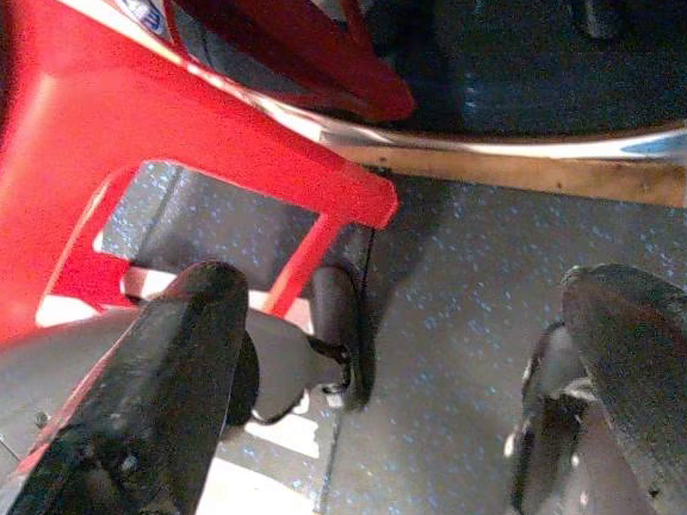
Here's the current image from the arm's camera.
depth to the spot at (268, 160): 43 cm.
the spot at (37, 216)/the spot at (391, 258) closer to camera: The spot at (37, 216).
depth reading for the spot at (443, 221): 64 cm.
